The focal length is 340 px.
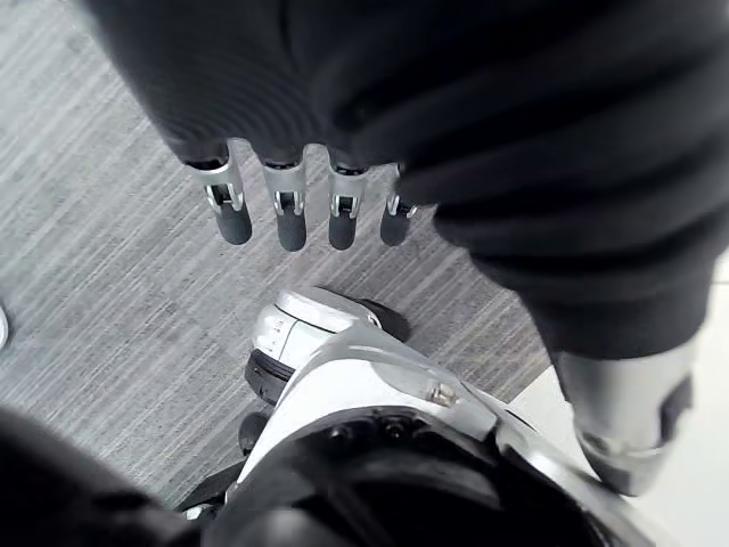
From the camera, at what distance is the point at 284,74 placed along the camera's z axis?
0.07 meters

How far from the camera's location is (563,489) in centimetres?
9.4

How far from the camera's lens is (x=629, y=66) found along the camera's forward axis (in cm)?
4.5

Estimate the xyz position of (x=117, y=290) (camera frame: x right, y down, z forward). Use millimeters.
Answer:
(-399, 11, 536)

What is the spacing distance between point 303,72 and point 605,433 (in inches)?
4.21

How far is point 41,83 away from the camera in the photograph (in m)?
0.49

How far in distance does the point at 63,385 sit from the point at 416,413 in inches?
27.54

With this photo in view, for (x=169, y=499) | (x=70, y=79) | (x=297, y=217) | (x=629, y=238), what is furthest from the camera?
(x=169, y=499)

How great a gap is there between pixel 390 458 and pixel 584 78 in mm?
97

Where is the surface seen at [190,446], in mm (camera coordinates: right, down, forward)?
(-317, 280, 593)

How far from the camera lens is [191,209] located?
0.53 metres

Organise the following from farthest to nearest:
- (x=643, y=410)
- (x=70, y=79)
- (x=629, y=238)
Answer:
1. (x=70, y=79)
2. (x=643, y=410)
3. (x=629, y=238)

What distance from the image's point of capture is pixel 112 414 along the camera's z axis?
1.882 feet

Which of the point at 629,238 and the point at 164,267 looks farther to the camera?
the point at 164,267

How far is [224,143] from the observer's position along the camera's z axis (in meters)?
0.10

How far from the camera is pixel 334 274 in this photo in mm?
550

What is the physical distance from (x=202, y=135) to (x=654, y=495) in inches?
19.05

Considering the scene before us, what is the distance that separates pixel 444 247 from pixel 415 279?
0.230ft

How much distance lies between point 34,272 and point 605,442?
0.73 m

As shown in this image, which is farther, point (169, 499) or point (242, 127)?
point (169, 499)

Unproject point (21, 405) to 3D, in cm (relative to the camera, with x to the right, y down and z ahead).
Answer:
(-58.6, 20.3, 56.3)

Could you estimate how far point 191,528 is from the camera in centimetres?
8.8

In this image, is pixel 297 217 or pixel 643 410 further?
pixel 297 217
